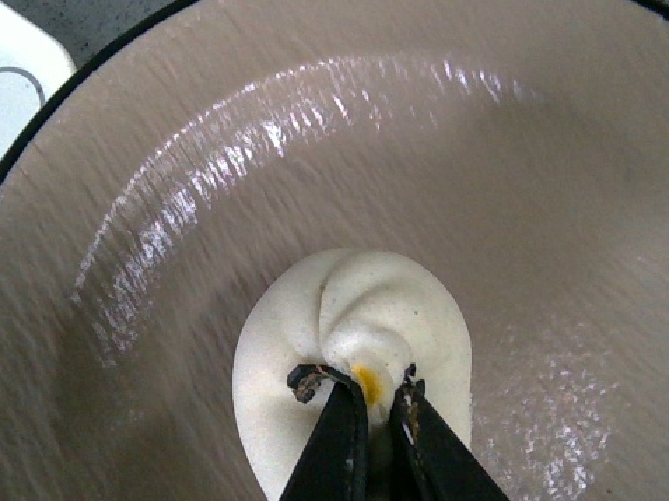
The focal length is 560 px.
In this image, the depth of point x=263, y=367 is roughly four inches.
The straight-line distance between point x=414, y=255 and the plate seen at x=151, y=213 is three inches.
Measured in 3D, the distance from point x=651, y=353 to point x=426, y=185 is three inches.
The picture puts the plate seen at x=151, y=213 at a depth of six inches.
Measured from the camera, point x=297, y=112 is seven inches away.
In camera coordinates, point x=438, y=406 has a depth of four inches.
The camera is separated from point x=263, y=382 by four inches.
